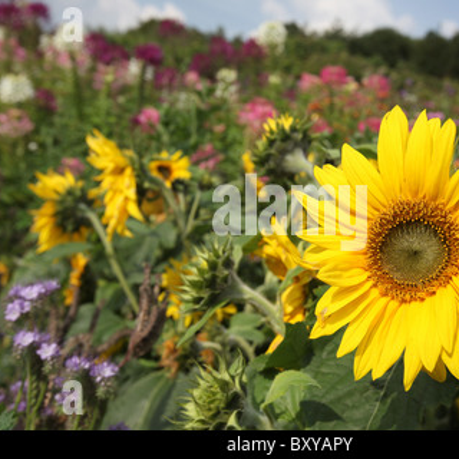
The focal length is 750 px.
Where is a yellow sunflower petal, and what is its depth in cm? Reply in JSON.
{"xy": [392, 151], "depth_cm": 37.4}
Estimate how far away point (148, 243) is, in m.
0.70
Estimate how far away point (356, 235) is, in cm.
39.4
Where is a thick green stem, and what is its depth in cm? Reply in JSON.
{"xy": [111, 257], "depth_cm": 68.4}
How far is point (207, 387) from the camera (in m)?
0.42
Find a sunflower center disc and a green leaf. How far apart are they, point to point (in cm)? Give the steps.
Sunflower center disc: at (415, 250), depth: about 40.0 cm
Green leaf: at (367, 395), depth: about 41.6 cm
Offset in the image plane: about 8.5 cm
Depth offset = 41.6 - 40.0 = 1.6 cm
Total distance = sqrt(offset in the image plane^2 + depth offset^2) = sqrt(8.5^2 + 1.6^2) = 8.6 cm
